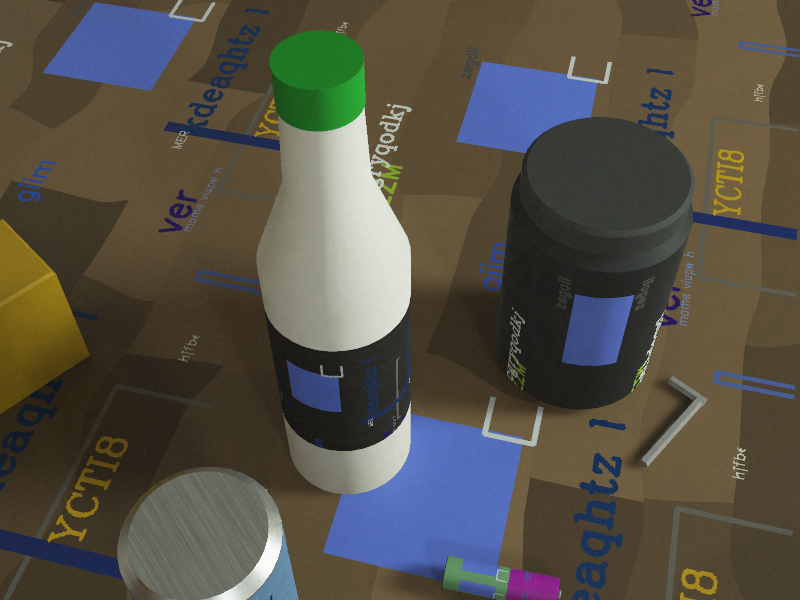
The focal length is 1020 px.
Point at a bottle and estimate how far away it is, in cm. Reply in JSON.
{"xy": [335, 276], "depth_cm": 36.7}
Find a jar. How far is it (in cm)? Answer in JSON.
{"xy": [591, 259], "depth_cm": 42.4}
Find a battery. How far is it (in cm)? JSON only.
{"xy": [498, 581], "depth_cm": 44.0}
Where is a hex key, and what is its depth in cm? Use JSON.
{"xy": [676, 423], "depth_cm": 50.1}
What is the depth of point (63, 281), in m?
0.567
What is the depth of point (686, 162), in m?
0.436
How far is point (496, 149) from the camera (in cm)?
63.3
